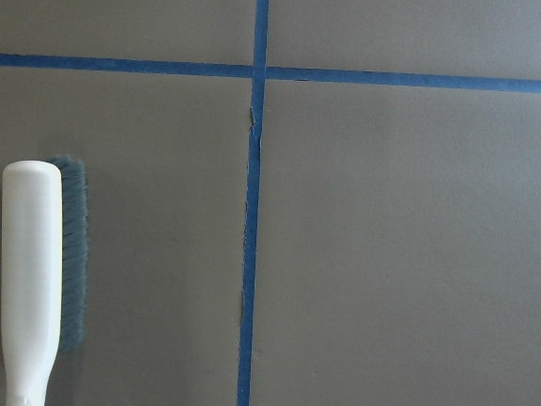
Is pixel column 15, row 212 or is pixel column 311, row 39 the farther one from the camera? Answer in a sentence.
Measured from the camera, the farther of pixel column 15, row 212 and pixel column 311, row 39 is pixel column 311, row 39.
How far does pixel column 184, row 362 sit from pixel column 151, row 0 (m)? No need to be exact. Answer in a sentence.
A string stretched from pixel column 151, row 0 to pixel column 184, row 362 would measure 0.29 m.
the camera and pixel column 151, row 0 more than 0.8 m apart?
no
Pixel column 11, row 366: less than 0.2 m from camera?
no
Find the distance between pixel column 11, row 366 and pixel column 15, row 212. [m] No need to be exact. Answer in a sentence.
A straight line from pixel column 11, row 366 to pixel column 15, row 212 would be 0.11 m long.
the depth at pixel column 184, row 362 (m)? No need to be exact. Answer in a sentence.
Pixel column 184, row 362 sits 0.35 m from the camera.
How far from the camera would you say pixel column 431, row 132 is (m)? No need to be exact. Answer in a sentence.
From where the picture was taken, pixel column 431, row 132 is about 0.35 m away.
